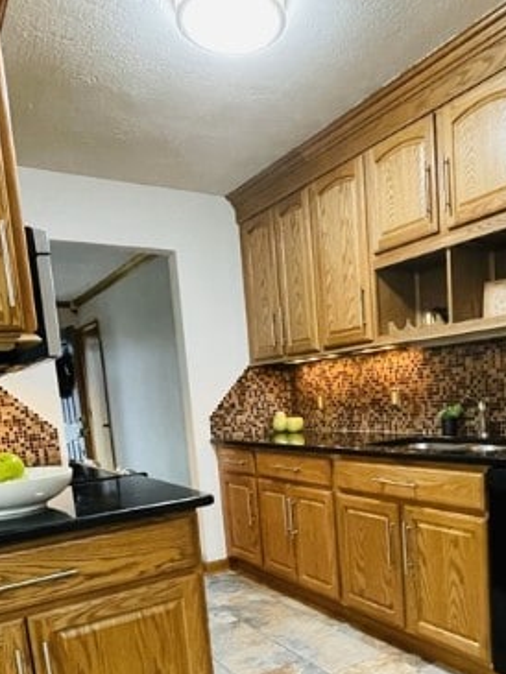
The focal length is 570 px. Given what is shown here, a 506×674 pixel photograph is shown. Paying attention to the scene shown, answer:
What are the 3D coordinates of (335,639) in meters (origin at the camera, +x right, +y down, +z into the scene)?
(0.39, 1.47, 2.50)

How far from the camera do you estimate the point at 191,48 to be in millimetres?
2495

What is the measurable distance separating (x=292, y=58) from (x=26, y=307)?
148 cm

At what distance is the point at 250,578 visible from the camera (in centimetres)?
357

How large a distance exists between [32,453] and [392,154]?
2.27 meters

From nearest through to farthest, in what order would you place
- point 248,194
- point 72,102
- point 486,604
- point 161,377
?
1. point 486,604
2. point 72,102
3. point 248,194
4. point 161,377

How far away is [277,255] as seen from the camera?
3746mm

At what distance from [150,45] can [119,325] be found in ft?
12.1

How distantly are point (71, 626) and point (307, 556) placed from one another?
1769mm

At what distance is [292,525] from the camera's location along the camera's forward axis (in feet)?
10.0

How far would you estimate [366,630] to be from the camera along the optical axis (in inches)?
101

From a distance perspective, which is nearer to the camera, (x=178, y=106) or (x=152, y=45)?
(x=152, y=45)

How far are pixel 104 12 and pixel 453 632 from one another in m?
2.58

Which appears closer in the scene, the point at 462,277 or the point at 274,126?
the point at 462,277

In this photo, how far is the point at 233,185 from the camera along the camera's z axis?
13.0 feet

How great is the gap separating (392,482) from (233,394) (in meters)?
1.82

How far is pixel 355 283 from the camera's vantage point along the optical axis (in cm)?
309

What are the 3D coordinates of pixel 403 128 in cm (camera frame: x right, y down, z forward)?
(70, -89, 281)

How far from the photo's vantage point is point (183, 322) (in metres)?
3.93

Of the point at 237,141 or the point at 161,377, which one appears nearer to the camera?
the point at 237,141

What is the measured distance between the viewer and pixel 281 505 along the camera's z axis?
3.16m

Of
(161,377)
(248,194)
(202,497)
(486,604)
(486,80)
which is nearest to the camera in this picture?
(202,497)

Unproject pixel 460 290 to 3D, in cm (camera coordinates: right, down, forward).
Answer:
(96, -18, 264)
